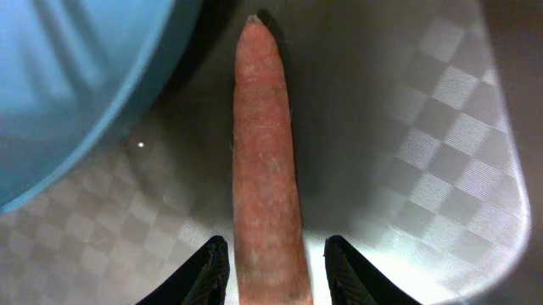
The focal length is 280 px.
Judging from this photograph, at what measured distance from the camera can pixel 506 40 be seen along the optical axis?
9.1 centimetres

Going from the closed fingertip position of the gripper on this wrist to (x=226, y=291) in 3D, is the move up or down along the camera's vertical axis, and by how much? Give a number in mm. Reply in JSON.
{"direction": "down", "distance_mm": 27}

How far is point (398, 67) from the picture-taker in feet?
0.328

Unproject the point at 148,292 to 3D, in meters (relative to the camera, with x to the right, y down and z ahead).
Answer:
(-0.059, 0.066, 0.128)

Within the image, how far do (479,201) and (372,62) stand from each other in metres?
0.066

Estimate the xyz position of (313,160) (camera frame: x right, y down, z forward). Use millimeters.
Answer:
(16, 3, 109)

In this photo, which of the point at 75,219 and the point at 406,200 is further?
the point at 75,219

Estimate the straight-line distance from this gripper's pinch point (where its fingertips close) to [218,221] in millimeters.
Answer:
33

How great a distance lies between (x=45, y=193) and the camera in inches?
5.05

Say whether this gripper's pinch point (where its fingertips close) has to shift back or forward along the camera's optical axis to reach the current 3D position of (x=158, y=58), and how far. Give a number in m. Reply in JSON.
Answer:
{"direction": "back", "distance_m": 0.025}

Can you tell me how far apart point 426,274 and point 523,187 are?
0.158 ft

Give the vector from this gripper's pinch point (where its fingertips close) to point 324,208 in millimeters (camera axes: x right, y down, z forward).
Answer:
(22, -11, 16)

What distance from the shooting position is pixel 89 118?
11.1 cm

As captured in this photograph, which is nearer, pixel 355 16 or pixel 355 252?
pixel 355 252

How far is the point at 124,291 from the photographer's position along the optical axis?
0.427 ft

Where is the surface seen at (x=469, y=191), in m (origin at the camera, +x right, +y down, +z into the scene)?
(0.074, 0.014, 0.103)

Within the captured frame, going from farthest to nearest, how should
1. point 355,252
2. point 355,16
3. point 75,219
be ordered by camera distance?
point 75,219, point 355,16, point 355,252

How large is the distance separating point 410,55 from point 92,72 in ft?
0.409

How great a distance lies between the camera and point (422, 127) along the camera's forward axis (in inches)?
4.00

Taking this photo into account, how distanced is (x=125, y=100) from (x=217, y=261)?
0.056m

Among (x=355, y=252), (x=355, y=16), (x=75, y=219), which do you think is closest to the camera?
(x=355, y=252)

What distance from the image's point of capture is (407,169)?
10.5cm

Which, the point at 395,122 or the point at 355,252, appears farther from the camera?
the point at 395,122

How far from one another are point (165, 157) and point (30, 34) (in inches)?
2.95

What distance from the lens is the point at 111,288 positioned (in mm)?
131

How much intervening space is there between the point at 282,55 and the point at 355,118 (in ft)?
0.120

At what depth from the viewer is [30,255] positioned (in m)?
0.135
